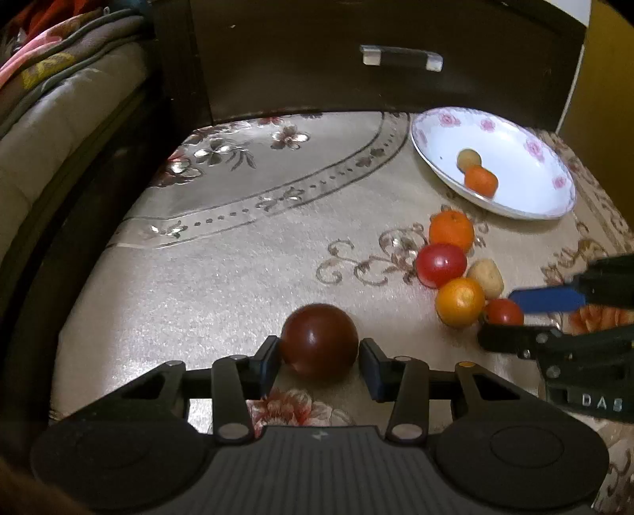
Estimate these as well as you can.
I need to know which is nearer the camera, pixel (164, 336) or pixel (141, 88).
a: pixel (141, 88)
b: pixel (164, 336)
b
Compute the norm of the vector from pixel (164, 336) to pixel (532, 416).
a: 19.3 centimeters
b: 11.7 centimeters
a
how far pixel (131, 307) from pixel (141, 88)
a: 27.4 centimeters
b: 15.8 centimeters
a
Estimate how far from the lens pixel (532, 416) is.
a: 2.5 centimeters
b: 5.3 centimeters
b
